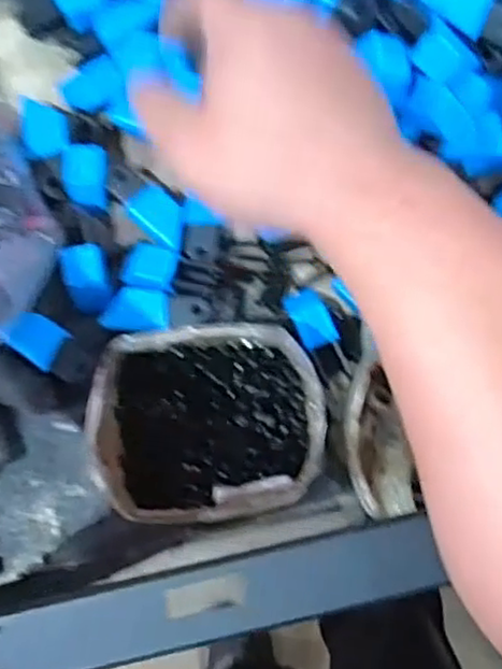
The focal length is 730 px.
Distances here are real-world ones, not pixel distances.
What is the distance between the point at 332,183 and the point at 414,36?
1.119 ft

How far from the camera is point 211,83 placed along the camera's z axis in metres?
0.295

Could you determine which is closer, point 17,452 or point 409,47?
point 409,47

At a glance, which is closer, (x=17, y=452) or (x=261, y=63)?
(x=261, y=63)

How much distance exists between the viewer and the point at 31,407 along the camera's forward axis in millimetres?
613

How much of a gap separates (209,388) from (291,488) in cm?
10.7

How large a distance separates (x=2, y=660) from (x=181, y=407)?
0.303 meters

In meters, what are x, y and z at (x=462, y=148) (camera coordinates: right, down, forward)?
(0.173, -0.151, 0.580)

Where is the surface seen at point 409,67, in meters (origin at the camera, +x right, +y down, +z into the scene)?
(0.123, -0.205, 0.553)

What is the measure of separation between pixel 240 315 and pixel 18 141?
0.745ft

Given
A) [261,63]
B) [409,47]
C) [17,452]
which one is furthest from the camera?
[17,452]

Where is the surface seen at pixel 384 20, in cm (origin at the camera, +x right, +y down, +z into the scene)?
(10.3, -23.9, 55.1)

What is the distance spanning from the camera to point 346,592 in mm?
284

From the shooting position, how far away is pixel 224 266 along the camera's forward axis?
0.625m

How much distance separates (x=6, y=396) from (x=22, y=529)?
0.108 metres

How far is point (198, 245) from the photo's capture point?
608 millimetres

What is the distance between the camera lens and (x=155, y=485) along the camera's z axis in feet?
1.920

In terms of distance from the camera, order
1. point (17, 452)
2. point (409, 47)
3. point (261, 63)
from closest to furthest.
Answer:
point (261, 63) < point (409, 47) < point (17, 452)

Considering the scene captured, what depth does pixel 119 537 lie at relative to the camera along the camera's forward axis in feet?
2.049

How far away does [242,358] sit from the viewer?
582 millimetres

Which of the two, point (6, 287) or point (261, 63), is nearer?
point (261, 63)

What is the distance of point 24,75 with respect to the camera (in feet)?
2.161

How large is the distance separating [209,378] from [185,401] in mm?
26
